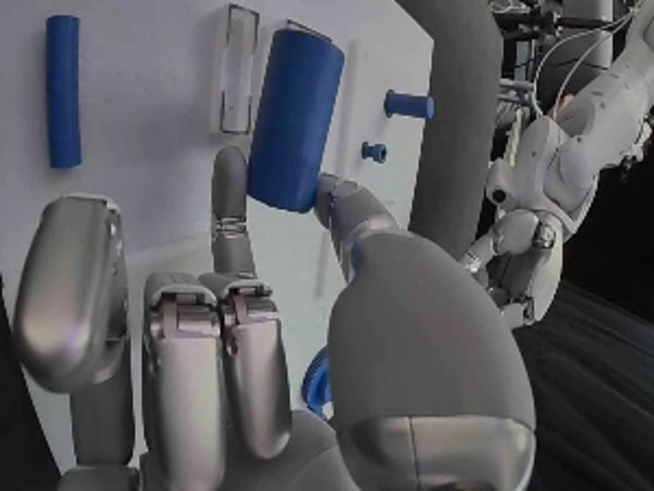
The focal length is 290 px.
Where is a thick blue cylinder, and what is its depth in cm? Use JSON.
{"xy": [295, 118], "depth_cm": 11.4}
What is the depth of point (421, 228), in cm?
38.9
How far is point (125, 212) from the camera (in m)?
0.135
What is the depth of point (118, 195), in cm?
13.1
